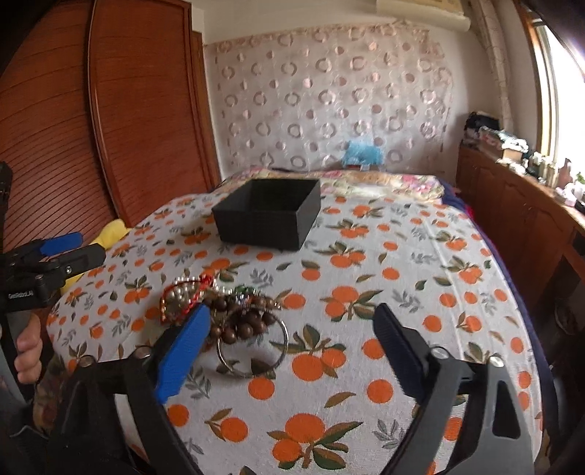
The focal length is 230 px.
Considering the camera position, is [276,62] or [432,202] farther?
[276,62]

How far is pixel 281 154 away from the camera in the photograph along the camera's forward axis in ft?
6.95

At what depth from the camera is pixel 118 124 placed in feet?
2.16

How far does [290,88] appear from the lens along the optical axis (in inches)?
67.42

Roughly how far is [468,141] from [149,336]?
239.4cm

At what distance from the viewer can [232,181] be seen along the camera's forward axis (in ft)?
4.59

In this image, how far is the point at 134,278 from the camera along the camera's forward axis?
278mm

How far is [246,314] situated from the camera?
19.5 centimetres

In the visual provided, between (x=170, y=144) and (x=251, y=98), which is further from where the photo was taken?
(x=251, y=98)

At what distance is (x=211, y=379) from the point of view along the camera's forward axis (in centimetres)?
15.9

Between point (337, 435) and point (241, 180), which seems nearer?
point (337, 435)

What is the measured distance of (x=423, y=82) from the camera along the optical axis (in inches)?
52.10

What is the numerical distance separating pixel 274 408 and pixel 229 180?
145.6cm

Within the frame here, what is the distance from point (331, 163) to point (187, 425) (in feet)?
7.25

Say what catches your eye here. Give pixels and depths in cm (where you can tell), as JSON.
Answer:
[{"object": "metal ring bangle", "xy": [252, 369]}, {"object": "open black box", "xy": [266, 216], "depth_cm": 27.8}]

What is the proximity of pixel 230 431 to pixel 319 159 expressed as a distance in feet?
7.23

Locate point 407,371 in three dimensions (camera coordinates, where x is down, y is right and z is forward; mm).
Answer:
(46, 43, 66)

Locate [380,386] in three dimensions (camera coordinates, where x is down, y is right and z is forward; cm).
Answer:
(10.9, 7.0, 14.2)
